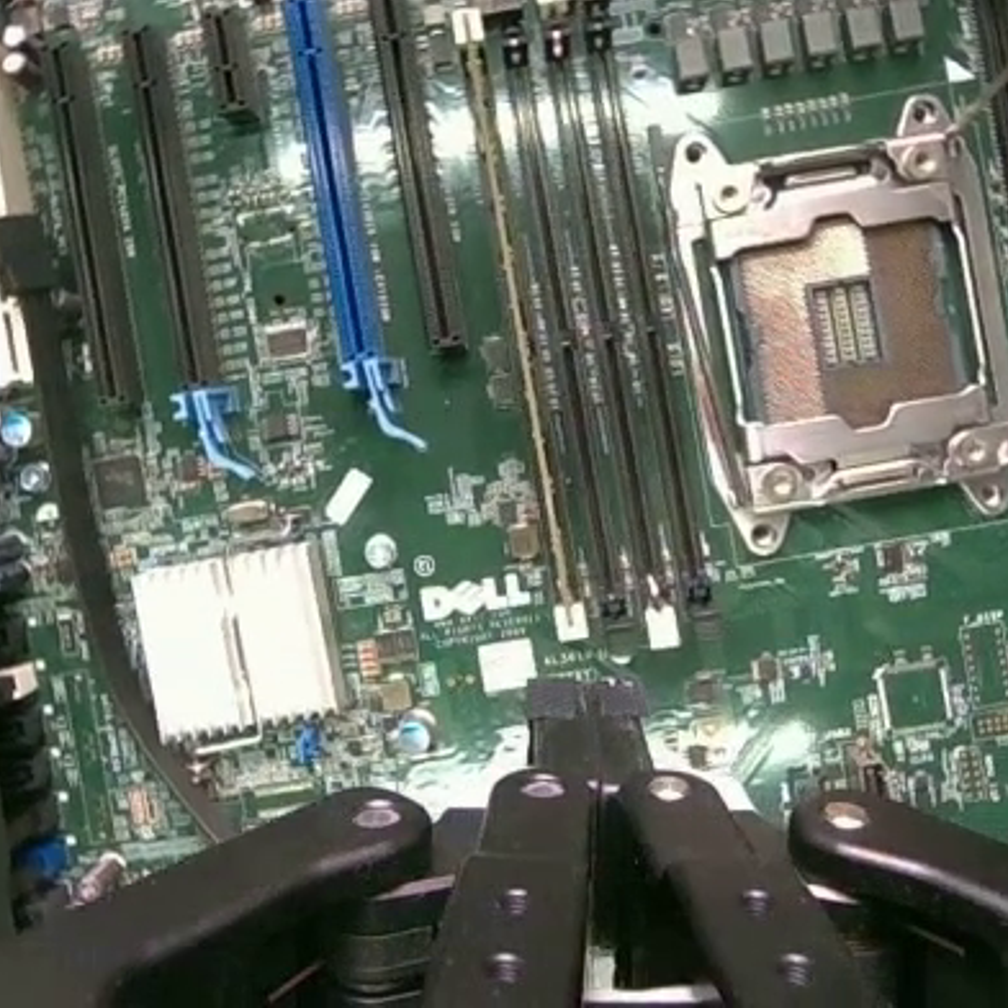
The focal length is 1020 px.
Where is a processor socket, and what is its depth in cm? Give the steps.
Position in the image: (849, 353)
Edge pixels: (818, 152), (877, 494)
Apparent size = √((877 - 818)² + (494 - 152)²) = 347 px
Real size ≈ 8.3 cm
Depth = focal length · real size / apparent size = 1020 · 8.3 / 347 = 24.4 cm
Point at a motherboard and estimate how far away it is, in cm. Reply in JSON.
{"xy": [574, 294], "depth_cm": 24.6}
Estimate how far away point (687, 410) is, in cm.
24.7
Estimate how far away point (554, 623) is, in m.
0.25
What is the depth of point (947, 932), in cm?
9.1
